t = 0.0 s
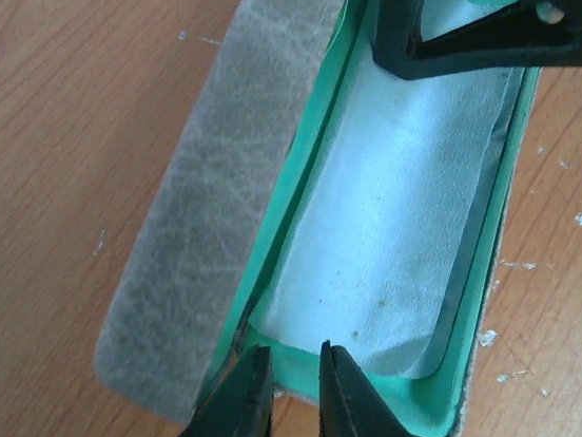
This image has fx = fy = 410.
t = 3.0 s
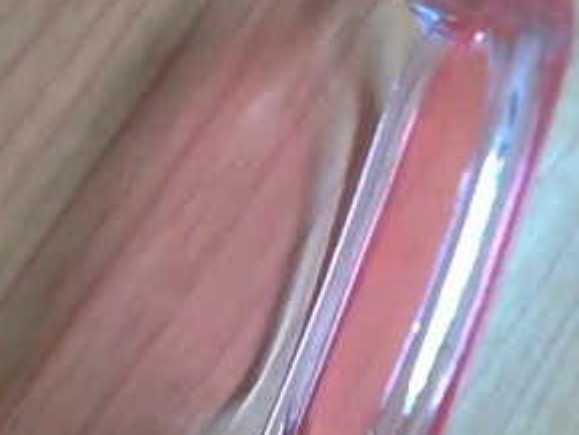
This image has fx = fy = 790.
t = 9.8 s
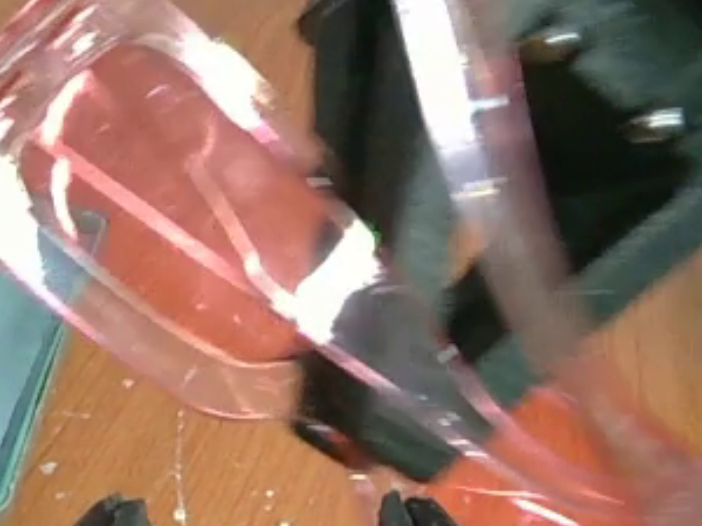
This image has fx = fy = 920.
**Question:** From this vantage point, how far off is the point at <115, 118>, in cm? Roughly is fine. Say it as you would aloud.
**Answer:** eleven centimetres

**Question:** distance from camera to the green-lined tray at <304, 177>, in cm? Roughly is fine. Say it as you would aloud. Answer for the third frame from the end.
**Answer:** fourteen centimetres

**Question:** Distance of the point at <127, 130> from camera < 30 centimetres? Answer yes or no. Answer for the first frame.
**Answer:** yes

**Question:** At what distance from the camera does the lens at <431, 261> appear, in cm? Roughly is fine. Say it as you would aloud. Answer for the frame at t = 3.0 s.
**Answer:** eleven centimetres

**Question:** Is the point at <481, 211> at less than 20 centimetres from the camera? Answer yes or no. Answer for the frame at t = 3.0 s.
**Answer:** yes

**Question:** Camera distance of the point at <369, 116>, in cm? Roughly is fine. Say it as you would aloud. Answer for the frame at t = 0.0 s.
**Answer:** fifteen centimetres

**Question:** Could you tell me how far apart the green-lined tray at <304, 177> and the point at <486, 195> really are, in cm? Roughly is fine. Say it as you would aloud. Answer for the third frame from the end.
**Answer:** six centimetres

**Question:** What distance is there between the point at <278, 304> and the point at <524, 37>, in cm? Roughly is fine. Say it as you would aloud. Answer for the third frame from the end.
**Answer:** ten centimetres

